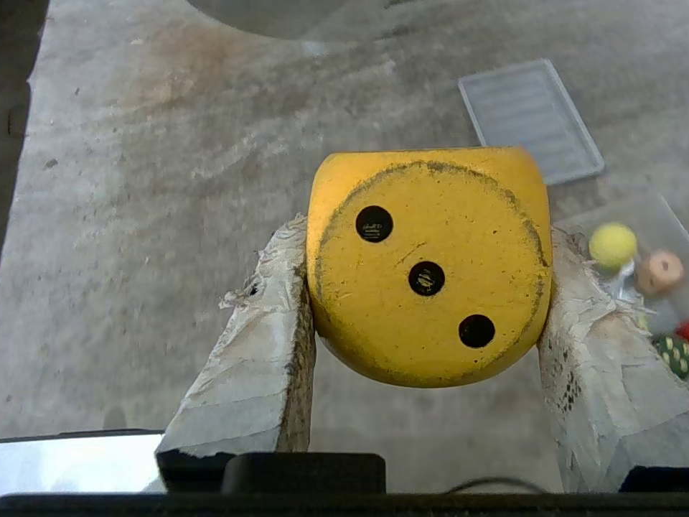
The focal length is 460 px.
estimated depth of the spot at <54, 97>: 103 cm
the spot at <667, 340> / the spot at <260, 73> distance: 86 cm
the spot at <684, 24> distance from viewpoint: 84 cm
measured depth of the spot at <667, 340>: 56 cm
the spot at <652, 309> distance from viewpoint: 63 cm
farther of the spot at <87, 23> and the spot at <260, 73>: The spot at <87, 23>
